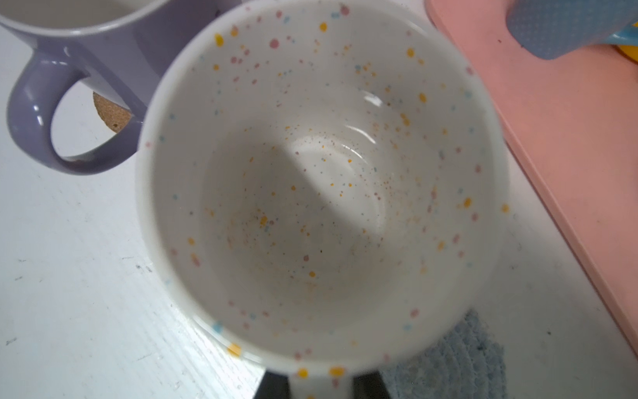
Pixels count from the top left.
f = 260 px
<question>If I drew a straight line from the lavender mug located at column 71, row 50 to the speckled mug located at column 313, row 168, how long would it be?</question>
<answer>about 10.1 centimeters</answer>
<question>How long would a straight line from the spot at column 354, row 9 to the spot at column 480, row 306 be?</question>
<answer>about 17.1 centimeters</answer>
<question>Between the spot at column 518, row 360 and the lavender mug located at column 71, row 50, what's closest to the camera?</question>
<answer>the lavender mug located at column 71, row 50</answer>
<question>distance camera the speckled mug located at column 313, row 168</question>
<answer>about 14.1 centimeters</answer>
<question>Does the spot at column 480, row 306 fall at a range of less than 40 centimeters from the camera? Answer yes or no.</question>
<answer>yes</answer>
